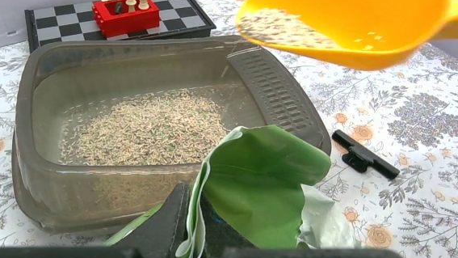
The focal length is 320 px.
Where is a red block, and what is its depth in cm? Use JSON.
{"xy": [112, 24], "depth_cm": 52.2}
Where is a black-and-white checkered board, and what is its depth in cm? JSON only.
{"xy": [67, 23], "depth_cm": 55.1}
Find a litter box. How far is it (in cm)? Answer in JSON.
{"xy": [73, 81], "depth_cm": 44.7}
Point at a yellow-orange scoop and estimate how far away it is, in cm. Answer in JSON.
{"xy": [378, 16], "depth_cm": 20.0}
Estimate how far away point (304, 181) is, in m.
0.158
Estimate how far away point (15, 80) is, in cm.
51.0
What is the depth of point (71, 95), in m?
0.459
